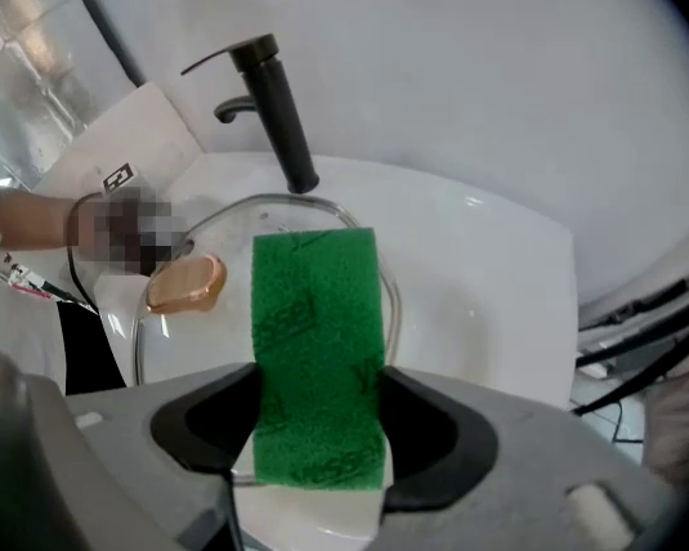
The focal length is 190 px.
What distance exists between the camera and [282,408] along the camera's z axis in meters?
0.089

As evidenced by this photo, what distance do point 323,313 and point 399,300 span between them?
0.303 ft

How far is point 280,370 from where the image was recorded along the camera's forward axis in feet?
0.300

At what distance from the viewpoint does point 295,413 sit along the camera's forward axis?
0.294ft

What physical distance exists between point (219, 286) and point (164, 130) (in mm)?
502

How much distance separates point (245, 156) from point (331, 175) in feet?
0.647

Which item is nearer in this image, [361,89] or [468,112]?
[468,112]

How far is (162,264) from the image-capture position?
205mm

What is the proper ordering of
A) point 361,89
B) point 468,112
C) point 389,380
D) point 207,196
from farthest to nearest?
point 207,196 > point 361,89 > point 468,112 > point 389,380

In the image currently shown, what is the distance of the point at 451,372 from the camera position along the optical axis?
0.470 ft

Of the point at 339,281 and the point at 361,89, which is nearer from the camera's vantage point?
the point at 339,281

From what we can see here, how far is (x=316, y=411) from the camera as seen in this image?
91 millimetres

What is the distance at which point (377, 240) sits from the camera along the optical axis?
194 mm

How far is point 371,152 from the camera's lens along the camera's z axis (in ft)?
0.747

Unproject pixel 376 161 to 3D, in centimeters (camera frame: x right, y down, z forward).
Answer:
(4.5, -14.9, 23.4)

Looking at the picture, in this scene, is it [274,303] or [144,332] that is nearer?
[274,303]

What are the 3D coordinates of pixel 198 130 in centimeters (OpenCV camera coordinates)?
(-33.1, -33.8, 31.1)

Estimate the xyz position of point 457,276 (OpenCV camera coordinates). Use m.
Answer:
(0.105, 0.001, 0.170)

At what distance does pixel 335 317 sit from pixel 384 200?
0.535ft

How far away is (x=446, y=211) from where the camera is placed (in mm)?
195

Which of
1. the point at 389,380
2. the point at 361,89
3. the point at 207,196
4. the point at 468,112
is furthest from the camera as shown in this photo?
the point at 207,196

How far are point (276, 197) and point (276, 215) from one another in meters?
0.029

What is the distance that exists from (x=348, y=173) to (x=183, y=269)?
21.7 centimetres
